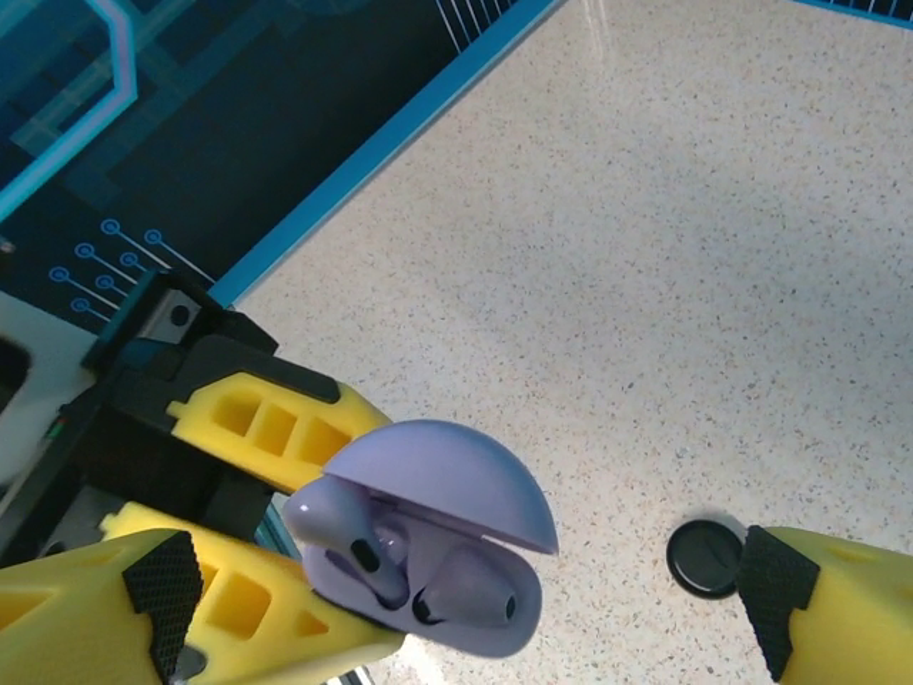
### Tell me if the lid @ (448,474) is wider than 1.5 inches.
no

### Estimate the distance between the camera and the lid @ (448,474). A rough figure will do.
4 inches

